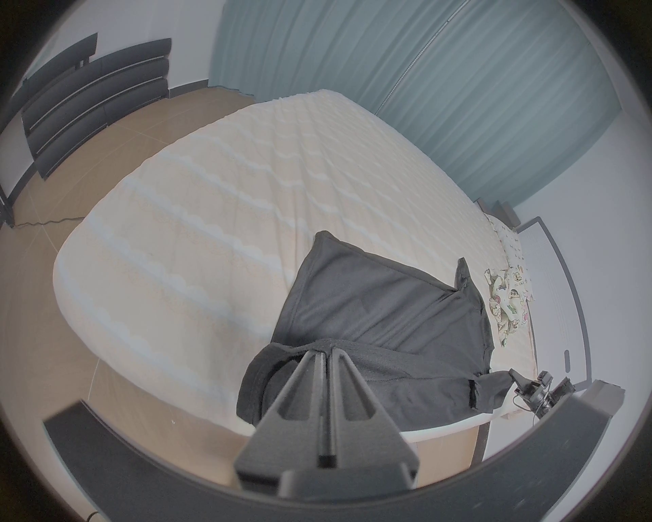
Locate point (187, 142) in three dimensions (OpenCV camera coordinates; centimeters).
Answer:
(-24.3, -21.1, 22.6)

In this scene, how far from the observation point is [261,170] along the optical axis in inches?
10.89

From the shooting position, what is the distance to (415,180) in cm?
60.1

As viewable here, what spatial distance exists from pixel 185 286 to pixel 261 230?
11.6 cm

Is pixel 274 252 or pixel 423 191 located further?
pixel 423 191

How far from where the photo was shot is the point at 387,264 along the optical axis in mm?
292

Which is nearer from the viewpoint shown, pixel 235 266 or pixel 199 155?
pixel 235 266

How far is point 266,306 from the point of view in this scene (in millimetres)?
189

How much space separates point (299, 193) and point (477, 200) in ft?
6.798

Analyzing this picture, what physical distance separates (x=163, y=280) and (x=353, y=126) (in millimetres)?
774

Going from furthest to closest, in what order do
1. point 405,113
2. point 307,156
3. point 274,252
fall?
point 405,113, point 307,156, point 274,252

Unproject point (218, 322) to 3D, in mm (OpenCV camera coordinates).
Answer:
(-109, 62, 158)

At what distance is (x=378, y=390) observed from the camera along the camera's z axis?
18.7 cm

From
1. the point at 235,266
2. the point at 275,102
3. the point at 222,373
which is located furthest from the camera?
the point at 275,102

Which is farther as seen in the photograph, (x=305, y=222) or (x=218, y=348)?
(x=305, y=222)

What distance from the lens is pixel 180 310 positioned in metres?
0.145

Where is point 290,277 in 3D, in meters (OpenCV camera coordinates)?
(-0.043, 0.020, 0.217)

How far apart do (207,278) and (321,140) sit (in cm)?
43.9

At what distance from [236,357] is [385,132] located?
42.50 inches

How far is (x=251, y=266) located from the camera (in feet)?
0.659

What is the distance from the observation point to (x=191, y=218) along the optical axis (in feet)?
0.617

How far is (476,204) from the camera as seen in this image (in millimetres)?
1451

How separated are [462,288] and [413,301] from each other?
22.1 centimetres
